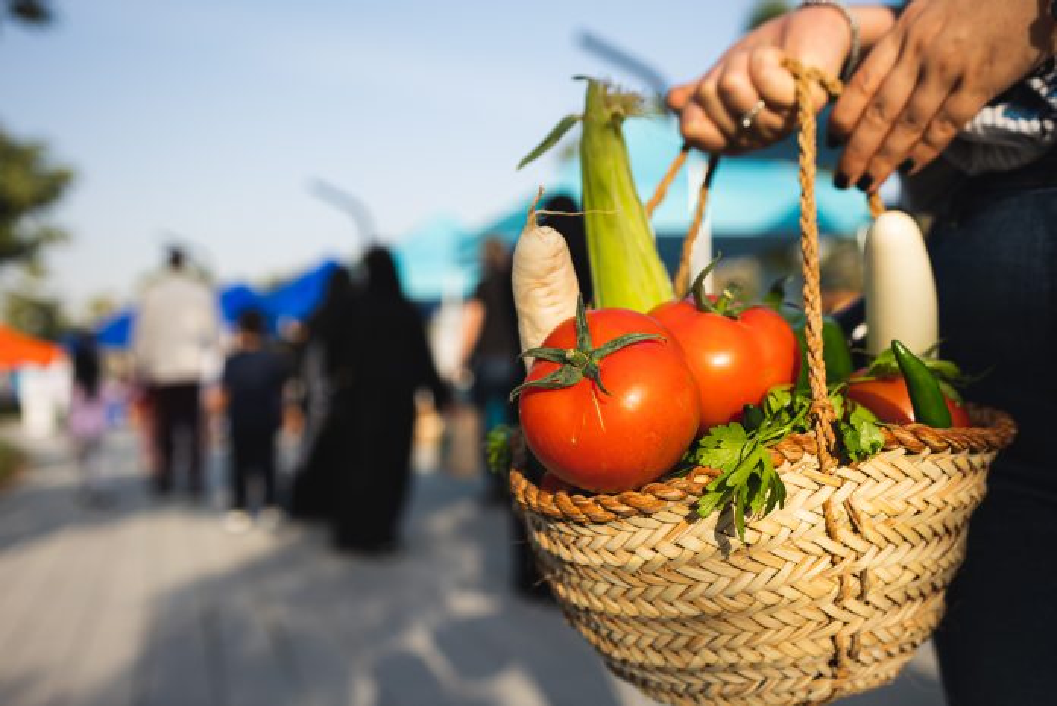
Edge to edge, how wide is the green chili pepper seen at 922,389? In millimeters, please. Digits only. 16
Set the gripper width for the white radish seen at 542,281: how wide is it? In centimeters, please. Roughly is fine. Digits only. 3
